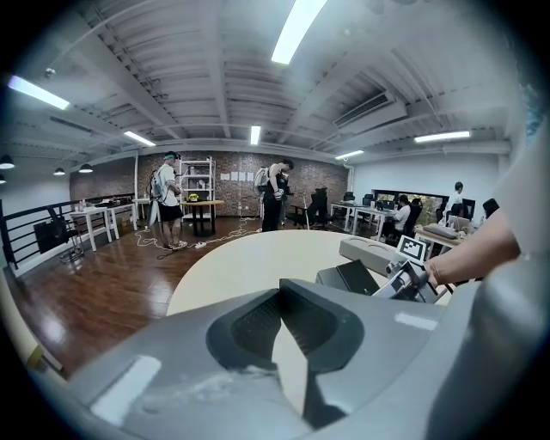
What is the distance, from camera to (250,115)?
270.7cm

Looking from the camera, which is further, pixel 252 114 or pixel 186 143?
pixel 186 143

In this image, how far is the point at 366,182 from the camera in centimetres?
439.4

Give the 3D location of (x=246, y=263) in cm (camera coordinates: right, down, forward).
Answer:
(-10.8, 17.5, 44.5)

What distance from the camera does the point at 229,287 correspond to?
31.8 cm

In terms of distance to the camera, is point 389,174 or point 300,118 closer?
point 300,118

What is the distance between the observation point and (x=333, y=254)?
0.537m

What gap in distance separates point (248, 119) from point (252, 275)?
3718mm

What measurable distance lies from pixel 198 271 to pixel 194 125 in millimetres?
4309

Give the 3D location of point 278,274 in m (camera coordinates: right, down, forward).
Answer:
(0.006, 0.193, 0.397)

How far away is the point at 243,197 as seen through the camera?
432.6 cm

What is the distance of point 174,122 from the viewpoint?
8.164ft

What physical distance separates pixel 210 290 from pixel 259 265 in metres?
0.188

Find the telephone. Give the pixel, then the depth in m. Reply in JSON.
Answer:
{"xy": [357, 277], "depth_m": 0.243}

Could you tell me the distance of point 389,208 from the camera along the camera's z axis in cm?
255.9

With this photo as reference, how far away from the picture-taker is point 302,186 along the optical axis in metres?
4.670

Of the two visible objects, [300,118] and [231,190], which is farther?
[231,190]

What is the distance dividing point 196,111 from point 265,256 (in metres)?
3.691
